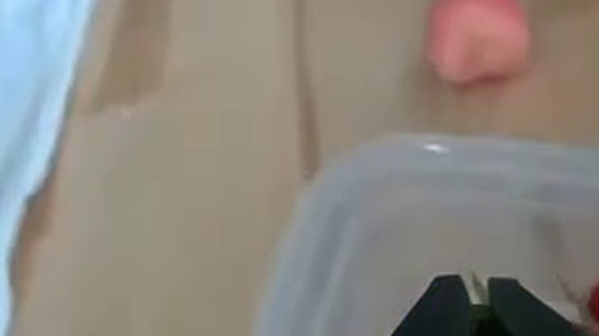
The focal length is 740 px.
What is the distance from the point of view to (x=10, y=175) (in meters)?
0.30

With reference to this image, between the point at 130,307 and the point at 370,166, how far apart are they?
0.12 meters

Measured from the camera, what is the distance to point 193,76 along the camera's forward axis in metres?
0.29

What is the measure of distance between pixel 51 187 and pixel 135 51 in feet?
0.20

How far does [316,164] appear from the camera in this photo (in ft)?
0.80

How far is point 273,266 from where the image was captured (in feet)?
0.77

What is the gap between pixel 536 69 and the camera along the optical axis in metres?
0.22

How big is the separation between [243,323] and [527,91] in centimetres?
11.2

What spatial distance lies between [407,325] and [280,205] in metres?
0.16

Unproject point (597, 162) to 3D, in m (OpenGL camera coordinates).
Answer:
(0.063, 0.001, -0.149)

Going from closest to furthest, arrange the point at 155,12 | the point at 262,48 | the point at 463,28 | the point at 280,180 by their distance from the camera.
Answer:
1. the point at 463,28
2. the point at 280,180
3. the point at 262,48
4. the point at 155,12

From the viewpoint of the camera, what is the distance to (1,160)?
299mm

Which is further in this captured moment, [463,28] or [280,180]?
[280,180]

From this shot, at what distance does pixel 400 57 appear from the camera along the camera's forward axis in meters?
0.25

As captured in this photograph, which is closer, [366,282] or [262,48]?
[366,282]

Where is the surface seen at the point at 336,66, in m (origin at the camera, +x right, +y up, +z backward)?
(0.014, 0.035, -0.260)

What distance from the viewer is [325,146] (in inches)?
9.70

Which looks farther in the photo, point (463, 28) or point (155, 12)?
point (155, 12)

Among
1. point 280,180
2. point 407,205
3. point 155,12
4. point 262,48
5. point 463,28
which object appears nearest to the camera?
point 407,205

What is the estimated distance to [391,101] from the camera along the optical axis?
9.56 inches

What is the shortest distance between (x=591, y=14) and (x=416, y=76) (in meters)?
0.06

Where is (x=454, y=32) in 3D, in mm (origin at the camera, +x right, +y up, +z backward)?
(46, 39, -212)

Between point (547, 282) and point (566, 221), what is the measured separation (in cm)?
1.8
